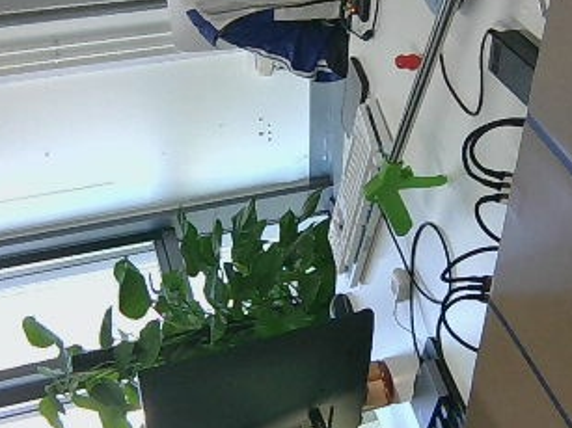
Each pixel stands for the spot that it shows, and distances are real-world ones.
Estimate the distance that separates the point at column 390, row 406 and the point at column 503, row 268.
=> Straight line: 74.0 cm.
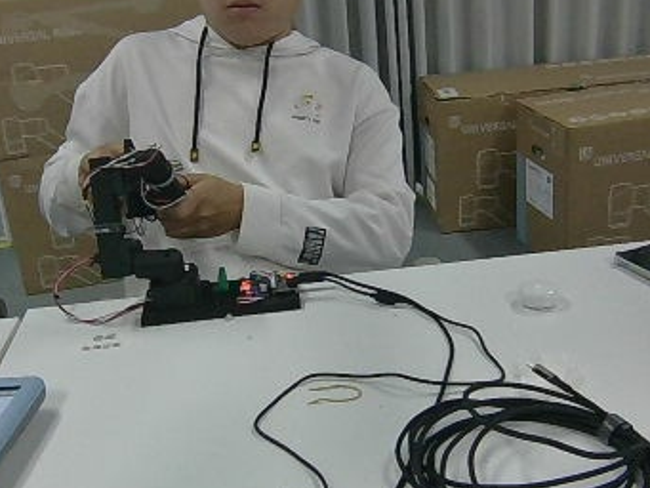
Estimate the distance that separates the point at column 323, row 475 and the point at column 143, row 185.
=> Straight line: 49.1 cm.
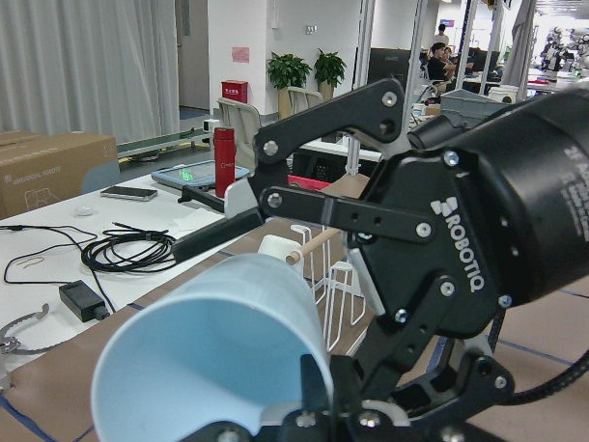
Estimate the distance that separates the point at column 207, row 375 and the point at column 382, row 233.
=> Straight line: 9.6 cm.
